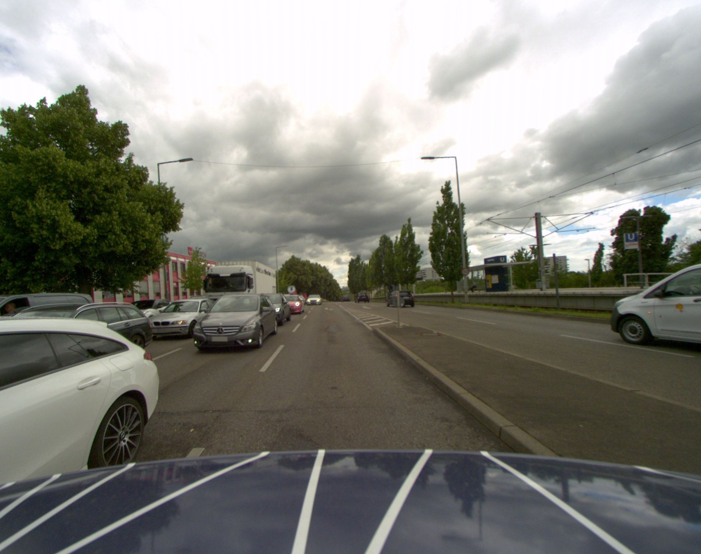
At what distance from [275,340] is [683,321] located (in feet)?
32.9

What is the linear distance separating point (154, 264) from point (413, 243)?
2709cm

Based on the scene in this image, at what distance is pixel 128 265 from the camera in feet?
57.8

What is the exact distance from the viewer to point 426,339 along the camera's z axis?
9510 mm

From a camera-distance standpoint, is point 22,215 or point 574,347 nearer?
point 574,347

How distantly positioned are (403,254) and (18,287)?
3250 centimetres

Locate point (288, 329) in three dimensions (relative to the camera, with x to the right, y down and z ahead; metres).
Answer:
(-2.77, 2.31, 13.61)

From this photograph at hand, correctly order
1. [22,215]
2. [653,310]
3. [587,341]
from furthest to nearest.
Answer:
1. [22,215]
2. [587,341]
3. [653,310]

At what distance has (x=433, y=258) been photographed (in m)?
27.6

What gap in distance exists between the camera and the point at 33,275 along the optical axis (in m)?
12.1

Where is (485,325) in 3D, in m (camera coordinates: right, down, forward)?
(5.44, 1.99, 13.44)

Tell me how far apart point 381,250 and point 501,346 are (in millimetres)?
39972

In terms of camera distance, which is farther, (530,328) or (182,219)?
(182,219)

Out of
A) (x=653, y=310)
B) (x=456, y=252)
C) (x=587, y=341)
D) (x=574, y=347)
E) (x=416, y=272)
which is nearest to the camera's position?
(x=653, y=310)

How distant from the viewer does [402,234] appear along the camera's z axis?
38.0m

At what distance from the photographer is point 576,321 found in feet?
43.6

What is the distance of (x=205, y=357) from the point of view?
315 inches

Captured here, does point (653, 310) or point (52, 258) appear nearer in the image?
point (653, 310)

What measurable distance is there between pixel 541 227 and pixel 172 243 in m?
28.0

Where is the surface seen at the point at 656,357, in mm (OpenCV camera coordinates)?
(6480, 1748, 7318)

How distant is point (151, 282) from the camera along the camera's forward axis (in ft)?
120

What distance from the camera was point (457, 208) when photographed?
28.1 m

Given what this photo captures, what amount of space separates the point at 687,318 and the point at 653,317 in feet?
2.05
